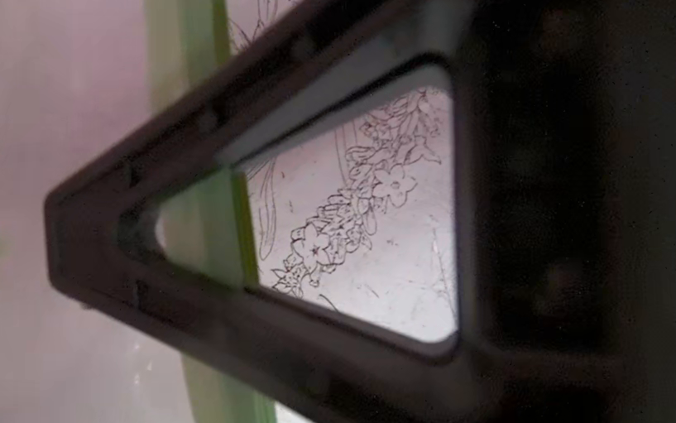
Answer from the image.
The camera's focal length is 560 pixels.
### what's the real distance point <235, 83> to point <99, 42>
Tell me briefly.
Approximately 20.0cm.

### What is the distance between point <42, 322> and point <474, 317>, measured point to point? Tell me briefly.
approx 18.9cm

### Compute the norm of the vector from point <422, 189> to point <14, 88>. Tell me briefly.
I get 19.2cm.

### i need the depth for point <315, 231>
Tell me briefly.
It's 25.9cm away.

